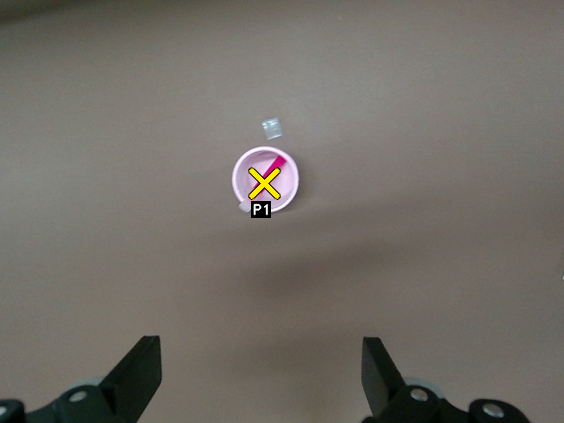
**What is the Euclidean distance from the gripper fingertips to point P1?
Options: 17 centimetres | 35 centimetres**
35 centimetres

